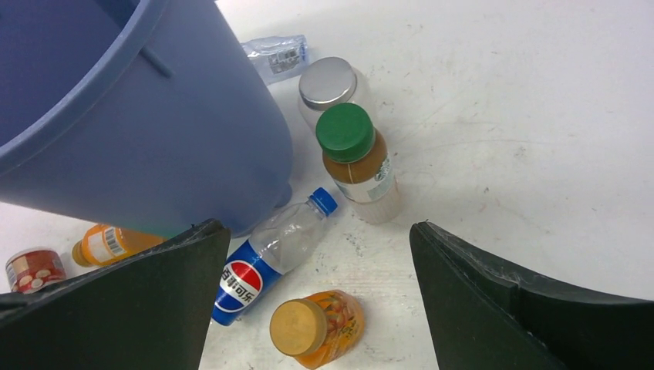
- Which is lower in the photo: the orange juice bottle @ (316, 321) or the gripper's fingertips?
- In the photo, the orange juice bottle @ (316, 321) appears lower than the gripper's fingertips.
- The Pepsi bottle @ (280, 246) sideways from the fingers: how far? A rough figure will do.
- Roughly 4 cm to the left.
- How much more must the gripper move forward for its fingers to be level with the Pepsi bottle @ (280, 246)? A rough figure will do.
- About 9 cm along the axis.
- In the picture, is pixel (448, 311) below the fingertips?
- Yes.
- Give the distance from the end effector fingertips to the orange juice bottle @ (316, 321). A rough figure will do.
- 12 cm.
